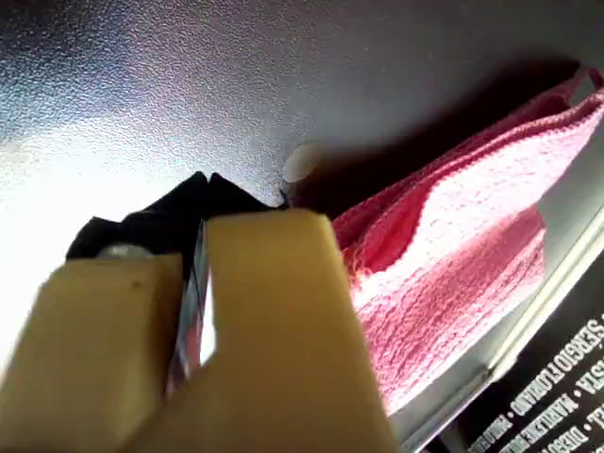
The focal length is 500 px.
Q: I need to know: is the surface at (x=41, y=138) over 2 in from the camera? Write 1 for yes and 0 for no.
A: 1
